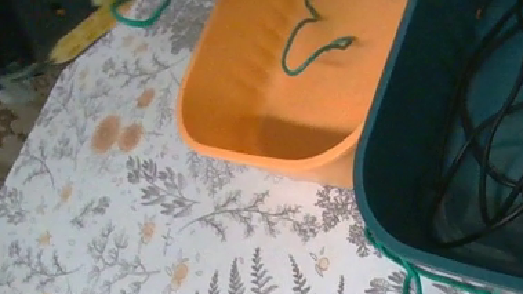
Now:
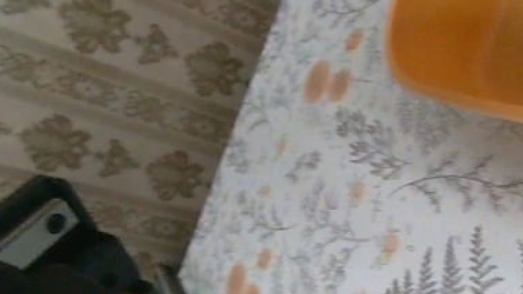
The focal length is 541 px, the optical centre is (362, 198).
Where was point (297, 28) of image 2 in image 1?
[85, 85]
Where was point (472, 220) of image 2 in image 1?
[253, 243]
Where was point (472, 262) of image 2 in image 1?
[253, 277]
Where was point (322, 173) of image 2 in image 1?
[111, 216]
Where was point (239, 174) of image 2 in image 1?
[11, 225]
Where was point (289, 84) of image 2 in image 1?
[75, 136]
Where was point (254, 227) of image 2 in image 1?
[30, 275]
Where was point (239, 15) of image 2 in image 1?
hidden
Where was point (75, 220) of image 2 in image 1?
moved
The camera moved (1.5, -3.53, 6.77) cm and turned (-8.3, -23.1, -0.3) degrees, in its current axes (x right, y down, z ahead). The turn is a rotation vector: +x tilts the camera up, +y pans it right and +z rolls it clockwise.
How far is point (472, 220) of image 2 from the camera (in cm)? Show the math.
Same point in image 1: (253, 243)
Lens distortion: small
Corrected for the turn = (253, 243) rotated by (8.3, 23.1, 0.3) degrees = (474, 163)
Parallax in y = 163 - 220 = -57 px
Pixels from centre = 163 - 198 = -35 px
Depth = (focal length * move down - pixels from centre * move ahead) / parallax = (541 * (-3.53) - (-35) * 6.77) / (-57) = (-1909.73 - (-236.95)) / (-57) = -1672.78 / (-57) = 29.3 cm
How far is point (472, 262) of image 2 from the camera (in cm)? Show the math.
Same point in image 1: (253, 277)
Lens distortion: small
Corrected for the turn = (253, 277) rotated by (8.3, 23.1, 0.3) degrees = (474, 197)
Parallax in y = 197 - 262 = -65 px
Pixels from centre = 197 - 198 = -1 px
Depth = (focal length * move down - pixels from centre * move ahead) / parallax = (541 * (-3.53) - (-1) * 6.77) / (-65) = (-1909.73 - (-6.77)) / (-65) = -1902.96 / (-65) = 29.3 cm
